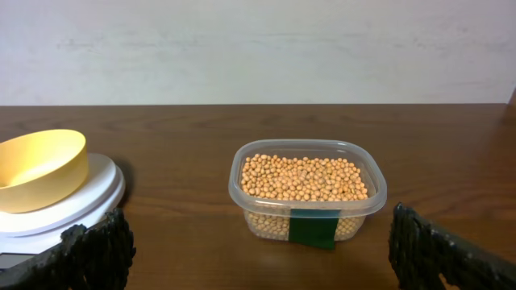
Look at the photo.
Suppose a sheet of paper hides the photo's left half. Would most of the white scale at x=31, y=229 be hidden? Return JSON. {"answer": "yes"}
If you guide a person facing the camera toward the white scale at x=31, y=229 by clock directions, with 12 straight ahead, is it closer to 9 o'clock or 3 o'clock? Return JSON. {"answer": "3 o'clock"}
